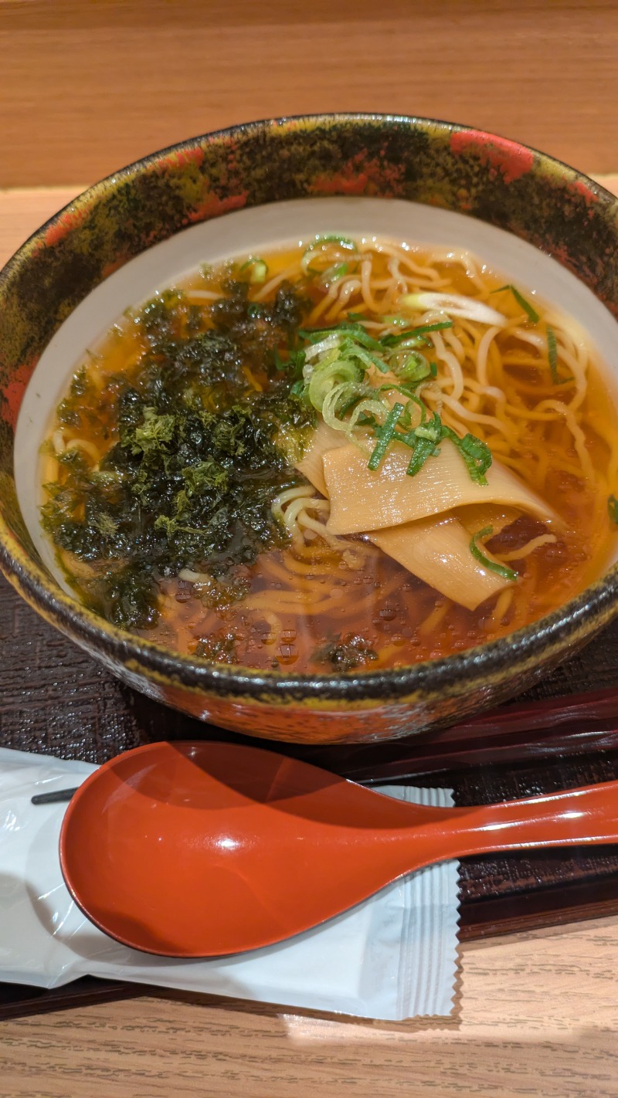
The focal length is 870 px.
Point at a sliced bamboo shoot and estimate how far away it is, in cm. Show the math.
Location: (417, 489)
Edges: (327, 488), (544, 501)
Span in pixels = √((544 − 327)² + (501 − 488)²) = 217 px
Real span ≈ 5.5 cm
Depth = focal length × real span ÷ span in pixels = 870 × 5.5 ÷ 217 = 22.1 cm
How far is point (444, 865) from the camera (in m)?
0.197
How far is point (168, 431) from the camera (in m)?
0.228
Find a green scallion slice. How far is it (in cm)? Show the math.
Location: (414, 333)
Edges: (381, 343), (453, 322)
Span in pixels = √((453 − 381)² + (343 − 322)²) = 75 px
Real span ≈ 2.1 cm
Depth = focal length × real span ÷ span in pixels = 870 × 2.1 ÷ 75 = 24.4 cm
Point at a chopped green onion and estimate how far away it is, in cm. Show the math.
Location: (454, 306)
Edges: (404, 296), (505, 317)
Span in pixels = √((505 − 404)² + (317 − 296)²) = 103 px
Real span ≈ 3.1 cm
Depth = focal length × real span ÷ span in pixels = 870 × 3.1 ÷ 103 = 26.2 cm
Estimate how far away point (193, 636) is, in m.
0.210
